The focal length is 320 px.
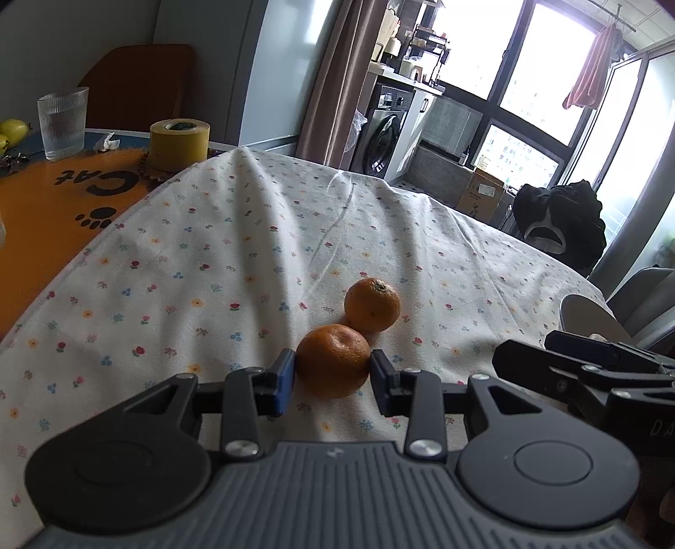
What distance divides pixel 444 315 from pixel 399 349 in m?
0.071

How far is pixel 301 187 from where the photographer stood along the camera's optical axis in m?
0.369

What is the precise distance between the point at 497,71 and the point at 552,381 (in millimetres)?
2883

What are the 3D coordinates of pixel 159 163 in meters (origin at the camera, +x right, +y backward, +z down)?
(-0.214, -0.322, -0.145)

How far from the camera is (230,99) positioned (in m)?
0.739

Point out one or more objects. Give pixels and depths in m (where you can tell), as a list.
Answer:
- worktop [178,271]: 0.213 m
- ribbed glass [64,122]
- orange mat [51,210]
- white bowl [591,316]: 0.293 m

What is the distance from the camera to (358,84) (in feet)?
3.410

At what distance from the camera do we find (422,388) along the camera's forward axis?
0.089m

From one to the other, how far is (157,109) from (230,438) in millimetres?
939

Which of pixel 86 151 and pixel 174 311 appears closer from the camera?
pixel 174 311

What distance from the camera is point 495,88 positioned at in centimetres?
200.6

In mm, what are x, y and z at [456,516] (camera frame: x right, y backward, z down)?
(21, -40, 40)

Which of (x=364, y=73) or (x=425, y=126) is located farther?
(x=425, y=126)

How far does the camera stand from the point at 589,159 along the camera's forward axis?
5.245 ft

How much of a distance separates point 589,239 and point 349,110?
3.517ft

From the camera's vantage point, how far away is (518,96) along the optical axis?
1.947m

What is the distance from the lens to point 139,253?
0.210 metres

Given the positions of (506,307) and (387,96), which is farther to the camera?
(387,96)
